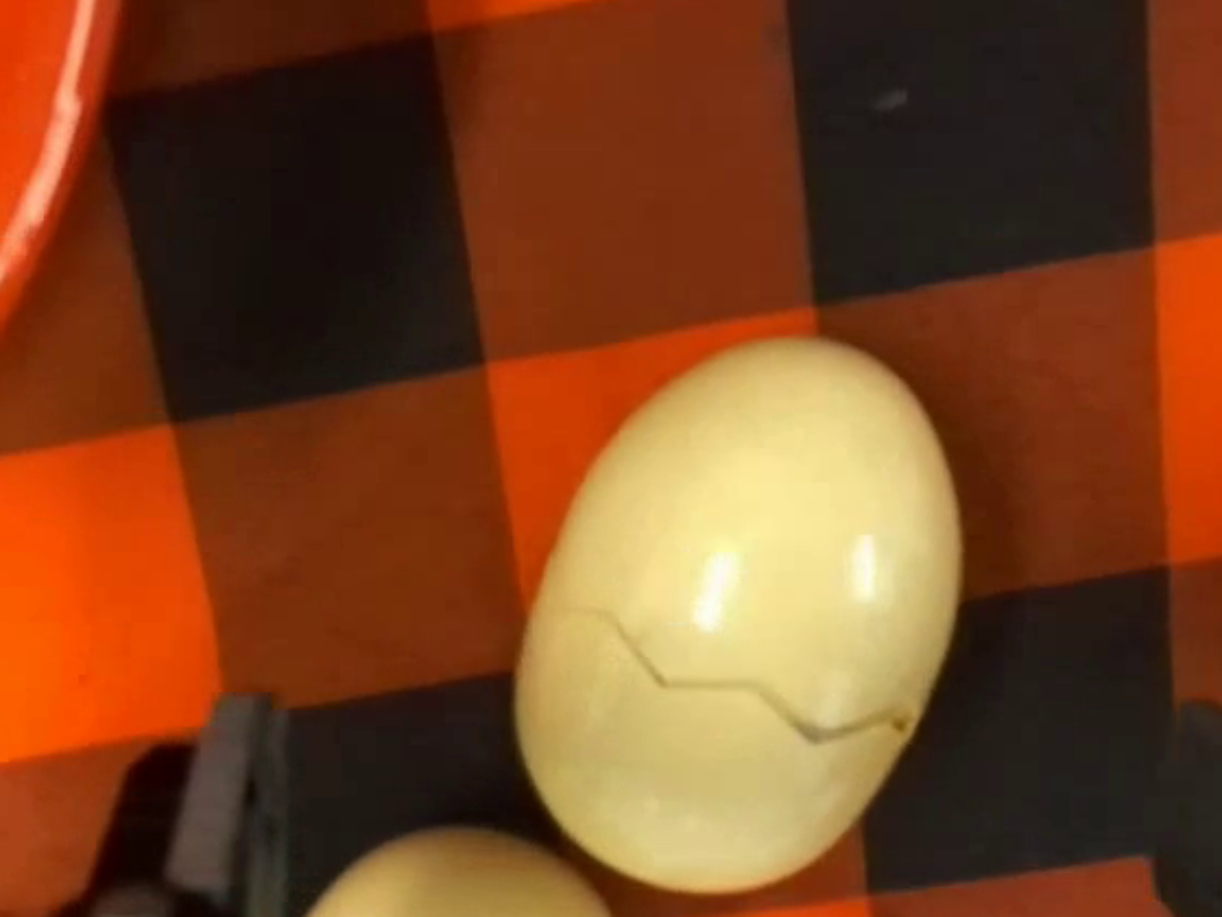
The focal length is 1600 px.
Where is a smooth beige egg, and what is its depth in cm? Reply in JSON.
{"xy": [753, 573], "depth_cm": 15.9}
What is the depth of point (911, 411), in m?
0.17
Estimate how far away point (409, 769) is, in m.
0.21
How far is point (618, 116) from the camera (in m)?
0.19
